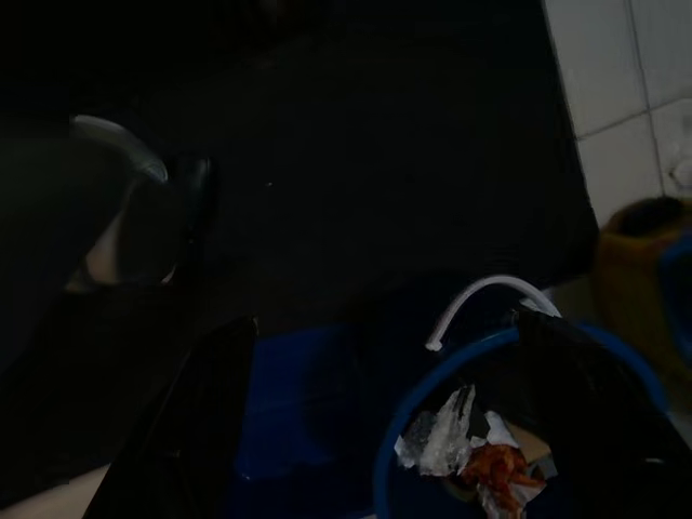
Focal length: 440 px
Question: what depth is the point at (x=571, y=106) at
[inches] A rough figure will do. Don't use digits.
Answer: Twenty-three inches.

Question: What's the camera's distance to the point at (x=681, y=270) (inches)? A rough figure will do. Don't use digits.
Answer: Eighteen inches.

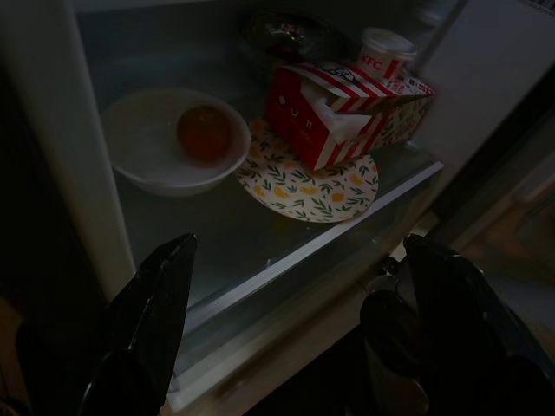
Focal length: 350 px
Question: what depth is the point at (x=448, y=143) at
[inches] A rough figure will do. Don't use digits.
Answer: Sixteen inches.

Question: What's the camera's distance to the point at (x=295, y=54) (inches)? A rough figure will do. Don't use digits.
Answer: Seventeen inches.

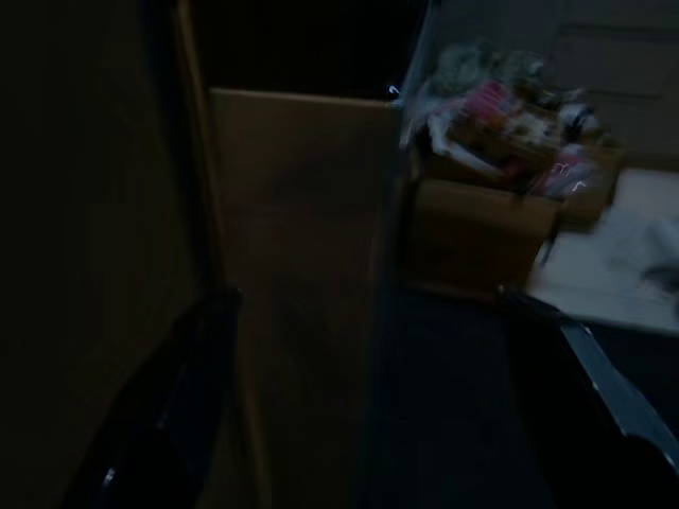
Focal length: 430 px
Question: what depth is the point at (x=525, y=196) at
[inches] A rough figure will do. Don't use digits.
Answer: Thirty-eight inches.

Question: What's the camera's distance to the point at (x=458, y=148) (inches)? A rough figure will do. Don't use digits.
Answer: Thirty-nine inches.

